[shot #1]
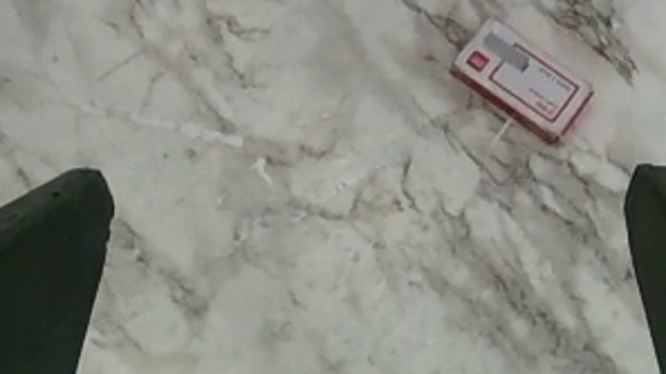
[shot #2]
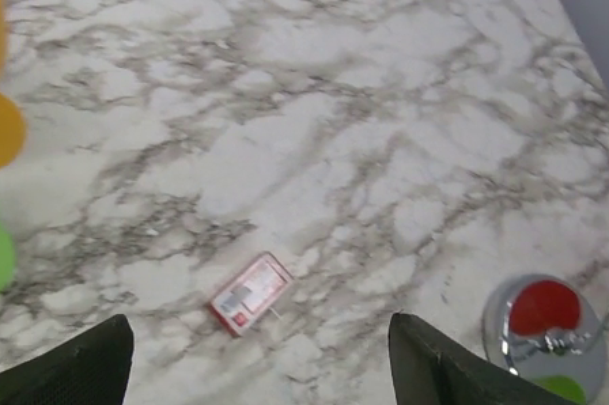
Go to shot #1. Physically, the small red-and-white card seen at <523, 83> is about 73 millimetres in length.
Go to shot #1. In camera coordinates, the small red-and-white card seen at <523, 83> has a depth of 476 millimetres.
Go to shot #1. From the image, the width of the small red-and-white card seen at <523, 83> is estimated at 38 millimetres.
